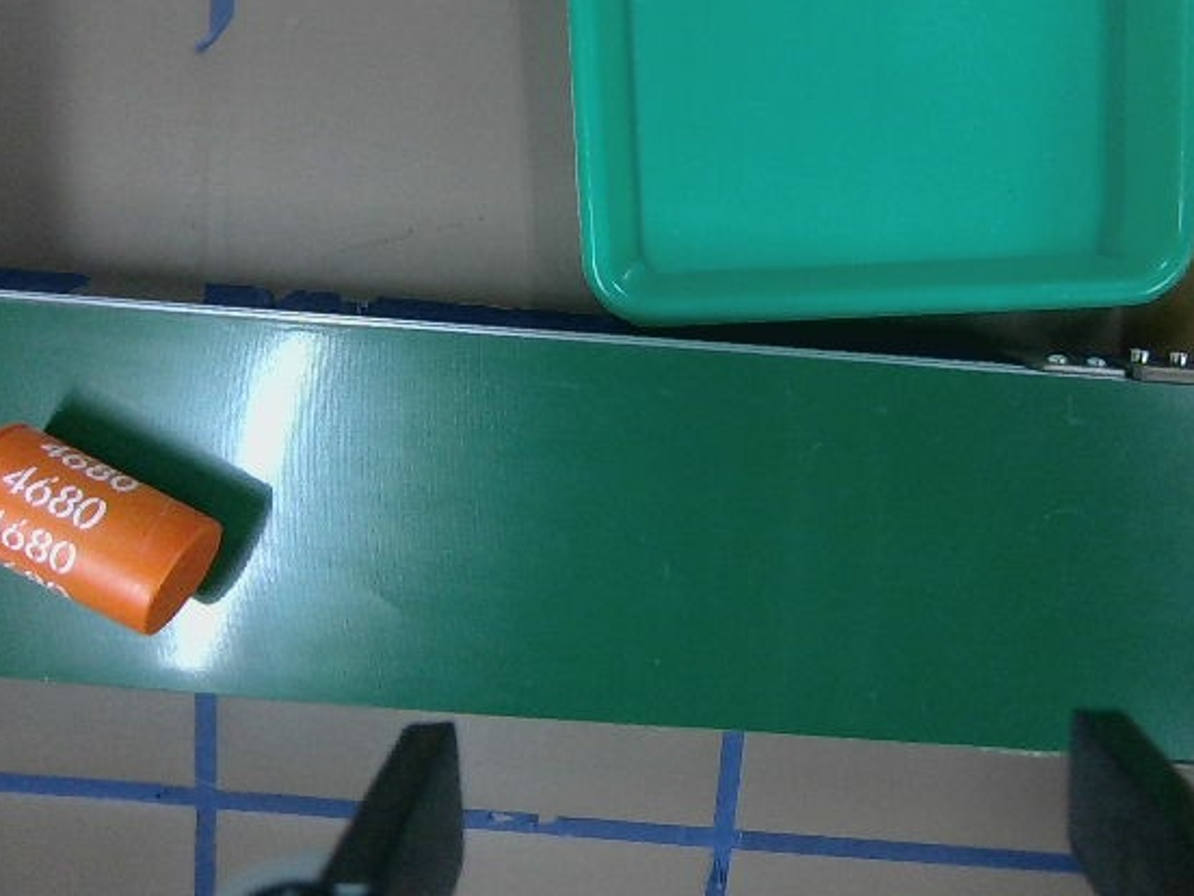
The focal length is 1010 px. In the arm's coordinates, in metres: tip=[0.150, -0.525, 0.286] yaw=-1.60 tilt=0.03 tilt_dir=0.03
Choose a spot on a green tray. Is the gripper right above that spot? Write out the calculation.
Green tray: pixel (883, 85)
Going straight down, the gripper lands at: (718, 482)
Error right in the image ~ 0.072 m
Error up in the image ~ 0.157 m
Image right, in the arm's axes = (cos(yaw), sin(yaw)) = (cos(-1.60), sin(-1.60)) = (-0.029, -1.000)
Image up, in the arm's axes = (-sin(yaw), cos(yaw)) = (1.000, -0.029)
Move = error right * image right + error up * image up = 0.072 * (-0.029, -1.000) + 0.157 * (1.000, -0.029) = (0.155, -0.077) m
Goal = tip + move = (0.150, -0.525) + (0.155, -0.077) = (0.305, -0.602) m
Length of the move = sqrt(0.155**2 + (-0.077)**2) = 0.173 m
Lined up (within 0.02 m)? 0.173 >= 0.02, so no
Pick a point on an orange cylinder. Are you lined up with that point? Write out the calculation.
Orange cylinder: pixel (89, 533)
Going straight down, the gripper lands at: (718, 482)
Error right in the image ~ -0.225 m
Error up in the image ~ -0.010 m
Image right, in the arm's axes = (cos(yaw), sin(yaw)) = (cos(-1.60), sin(-1.60)) = (-0.029, -1.000)
Image up, in the arm's axes = (-sin(yaw), cos(yaw)) = (1.000, -0.029)
Move = error right * image right + error up * image up = -0.225 * (-0.029, -1.000) + (-0.010) * (1.000, -0.029) = (-0.003, 0.225) m
Goal = tip + move = (0.150, -0.525) + (-0.003, 0.225) = (0.147, -0.300) m
Length of the move = sqrt((-0.003)**2 + 0.225**2) = 0.225 m
Lined up (within 0.02 m)? 0.225 >= 0.02, so no
